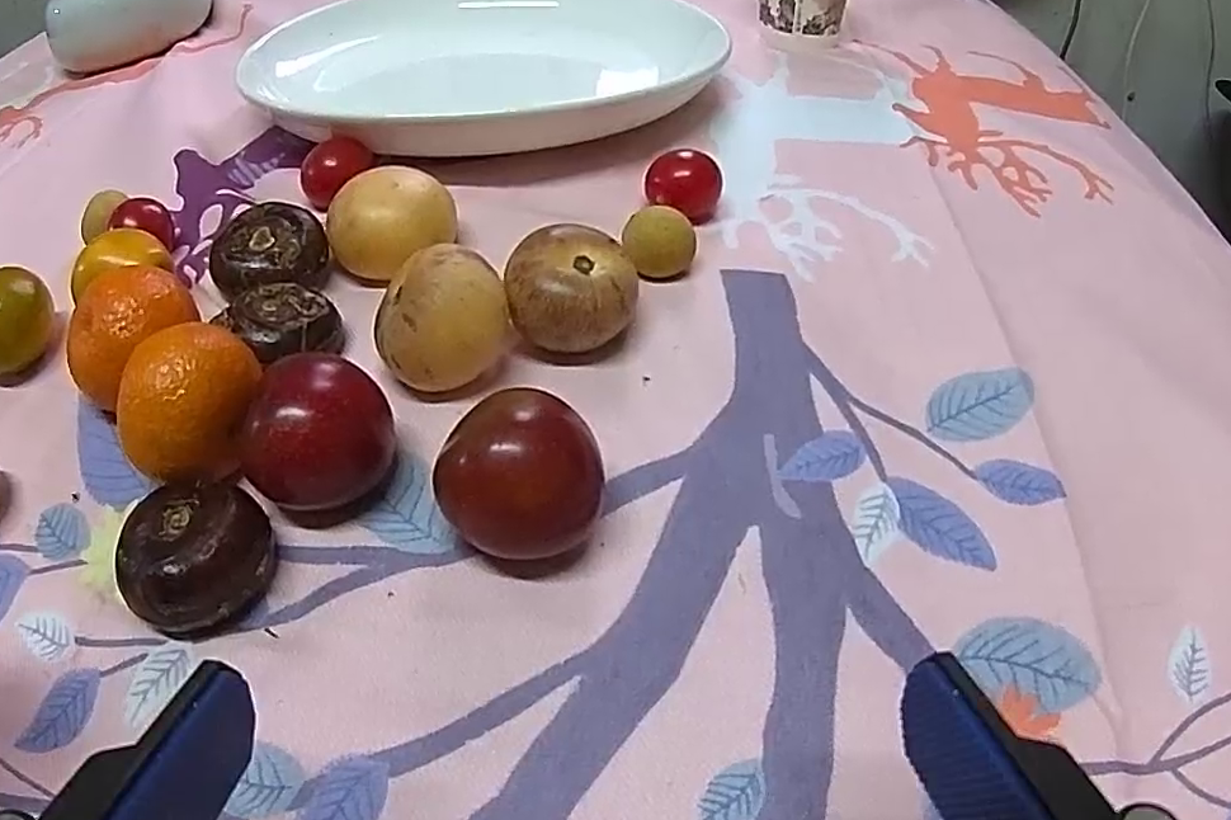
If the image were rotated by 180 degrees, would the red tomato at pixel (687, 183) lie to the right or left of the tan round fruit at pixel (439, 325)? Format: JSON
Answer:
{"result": "left"}
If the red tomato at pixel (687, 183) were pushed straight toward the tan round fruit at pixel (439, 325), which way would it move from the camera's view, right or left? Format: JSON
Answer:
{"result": "left"}
